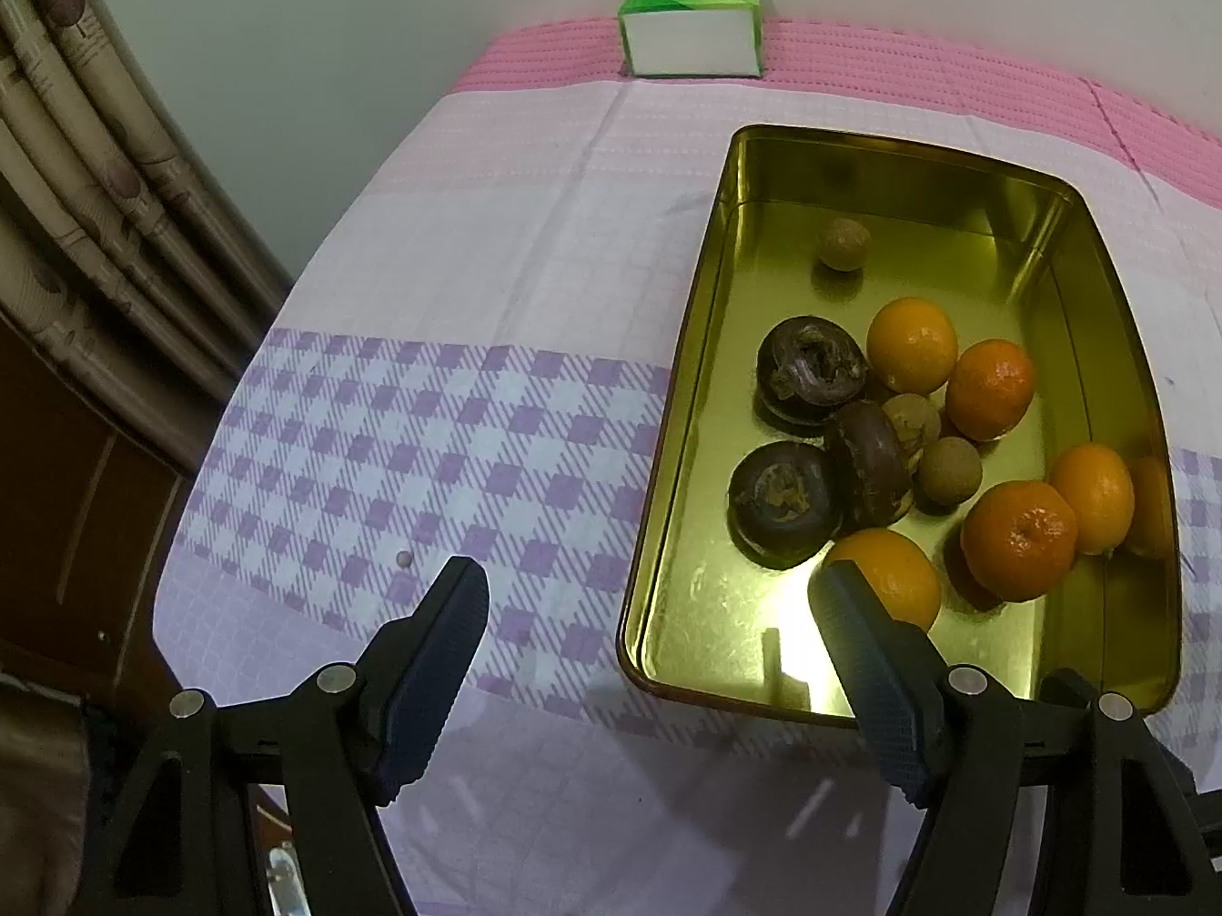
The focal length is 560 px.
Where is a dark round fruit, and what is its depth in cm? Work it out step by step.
Pixel: (781, 489)
Edge pixels: (766, 445), (797, 562)
Size in pixels = sqrt((797 - 766)^2 + (562 - 445)^2) = 121 px
Physical size: about 3.9 cm
Distance = focal length * physical size / size in pixels = 560 * 3.9 / 121 = 18.0 cm
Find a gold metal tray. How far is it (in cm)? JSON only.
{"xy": [988, 238], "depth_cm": 23.9}
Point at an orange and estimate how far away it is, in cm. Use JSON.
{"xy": [1018, 534], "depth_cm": 14.2}
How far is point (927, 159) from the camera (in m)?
0.215
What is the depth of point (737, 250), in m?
0.249
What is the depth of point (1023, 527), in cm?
14.2
